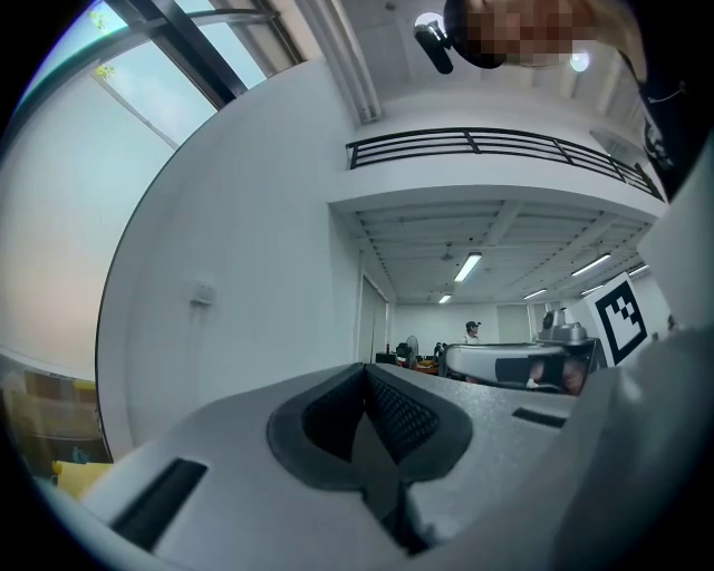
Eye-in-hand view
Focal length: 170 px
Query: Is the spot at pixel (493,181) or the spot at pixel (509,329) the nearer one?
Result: The spot at pixel (493,181)
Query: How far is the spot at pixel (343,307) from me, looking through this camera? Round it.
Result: 1.9 meters
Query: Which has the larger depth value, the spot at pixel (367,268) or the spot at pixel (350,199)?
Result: The spot at pixel (367,268)
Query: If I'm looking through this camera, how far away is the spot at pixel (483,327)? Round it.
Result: 4.7 meters
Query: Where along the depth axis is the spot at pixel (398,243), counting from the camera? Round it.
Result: 2.6 meters
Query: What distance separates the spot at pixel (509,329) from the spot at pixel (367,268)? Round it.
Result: 5.4 meters
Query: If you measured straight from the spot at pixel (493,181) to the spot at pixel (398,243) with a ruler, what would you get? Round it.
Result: 1.7 meters
